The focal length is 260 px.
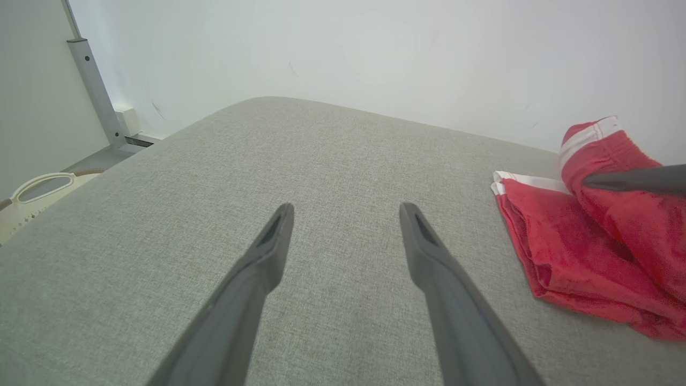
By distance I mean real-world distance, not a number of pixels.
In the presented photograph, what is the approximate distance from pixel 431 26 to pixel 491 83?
178mm

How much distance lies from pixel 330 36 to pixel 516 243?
1.893ft

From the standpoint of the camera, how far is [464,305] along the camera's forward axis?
66 mm

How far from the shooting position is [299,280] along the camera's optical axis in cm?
19.6

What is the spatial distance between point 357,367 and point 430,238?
0.115 meters

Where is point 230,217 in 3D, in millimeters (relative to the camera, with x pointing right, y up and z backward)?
(-101, -12, -234)

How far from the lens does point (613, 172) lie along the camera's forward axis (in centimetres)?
20.3

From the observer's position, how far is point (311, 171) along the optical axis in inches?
11.40

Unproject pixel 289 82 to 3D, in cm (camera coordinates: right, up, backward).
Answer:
(-13.4, 31.3, -66.3)

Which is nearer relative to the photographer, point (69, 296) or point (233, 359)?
point (233, 359)

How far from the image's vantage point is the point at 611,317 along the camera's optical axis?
0.578 ft

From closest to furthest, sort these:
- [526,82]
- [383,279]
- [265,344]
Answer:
[265,344]
[383,279]
[526,82]

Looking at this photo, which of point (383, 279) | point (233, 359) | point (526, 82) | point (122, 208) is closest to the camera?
point (233, 359)

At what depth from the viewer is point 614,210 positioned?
0.197 metres

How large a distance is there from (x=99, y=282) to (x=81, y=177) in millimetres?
564

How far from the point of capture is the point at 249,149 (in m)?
0.323

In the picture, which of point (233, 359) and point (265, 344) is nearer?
point (233, 359)

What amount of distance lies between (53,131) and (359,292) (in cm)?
102.4

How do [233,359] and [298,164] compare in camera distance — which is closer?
[233,359]

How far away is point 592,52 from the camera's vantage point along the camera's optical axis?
1.583 ft

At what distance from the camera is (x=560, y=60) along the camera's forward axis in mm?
504

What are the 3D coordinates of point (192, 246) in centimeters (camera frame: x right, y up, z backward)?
(-12.1, -3.4, -21.0)

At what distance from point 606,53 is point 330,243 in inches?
26.55
